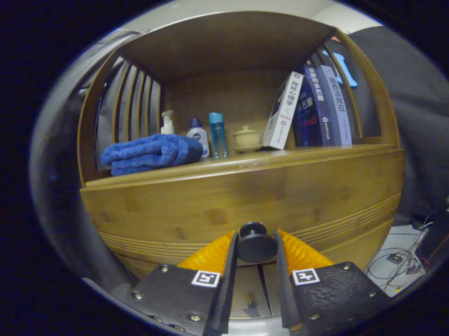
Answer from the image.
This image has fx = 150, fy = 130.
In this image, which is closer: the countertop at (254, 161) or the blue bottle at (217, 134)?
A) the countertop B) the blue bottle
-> A
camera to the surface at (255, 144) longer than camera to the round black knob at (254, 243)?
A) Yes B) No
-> A
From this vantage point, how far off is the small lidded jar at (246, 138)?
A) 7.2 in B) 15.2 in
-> B
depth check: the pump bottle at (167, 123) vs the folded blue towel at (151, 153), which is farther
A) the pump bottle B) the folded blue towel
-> A
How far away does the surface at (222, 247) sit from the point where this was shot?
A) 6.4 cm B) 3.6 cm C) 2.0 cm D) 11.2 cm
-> D
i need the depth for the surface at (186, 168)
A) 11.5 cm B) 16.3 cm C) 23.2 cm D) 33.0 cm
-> B
